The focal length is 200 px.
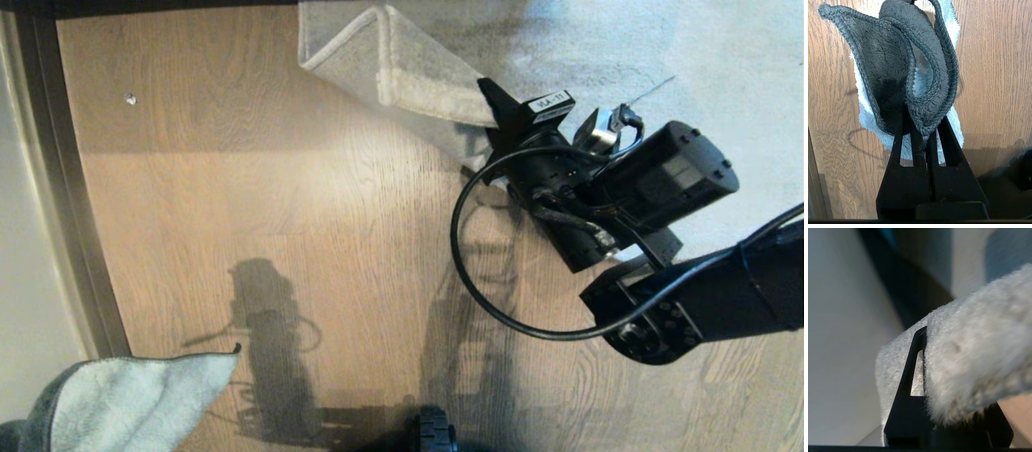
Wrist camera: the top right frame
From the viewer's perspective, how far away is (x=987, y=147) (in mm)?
557

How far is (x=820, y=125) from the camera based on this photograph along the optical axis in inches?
19.94

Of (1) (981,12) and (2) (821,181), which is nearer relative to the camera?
(1) (981,12)

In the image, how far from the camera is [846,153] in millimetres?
546

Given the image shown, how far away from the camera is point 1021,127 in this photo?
0.54 metres

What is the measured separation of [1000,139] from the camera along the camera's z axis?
0.55 m

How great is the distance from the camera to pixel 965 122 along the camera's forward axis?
1.719 ft

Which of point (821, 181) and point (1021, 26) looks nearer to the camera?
point (1021, 26)

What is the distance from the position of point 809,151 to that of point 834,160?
73 millimetres

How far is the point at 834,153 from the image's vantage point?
21.41 inches

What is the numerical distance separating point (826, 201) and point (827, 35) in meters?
0.50

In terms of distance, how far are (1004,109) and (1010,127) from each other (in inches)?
2.12

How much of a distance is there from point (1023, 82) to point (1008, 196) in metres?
0.26

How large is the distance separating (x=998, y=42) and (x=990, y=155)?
29.4 centimetres

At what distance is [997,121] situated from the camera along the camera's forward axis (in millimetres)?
527

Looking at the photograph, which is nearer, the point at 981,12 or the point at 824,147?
the point at 981,12

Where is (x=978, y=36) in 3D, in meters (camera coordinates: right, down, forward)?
(0.123, -0.162, 0.442)

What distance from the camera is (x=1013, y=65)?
1.546ft

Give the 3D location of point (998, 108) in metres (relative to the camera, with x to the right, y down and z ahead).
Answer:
(0.190, -0.010, 0.512)

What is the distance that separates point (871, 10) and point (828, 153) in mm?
383

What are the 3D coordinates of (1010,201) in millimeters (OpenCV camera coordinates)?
(178, 178, 415)
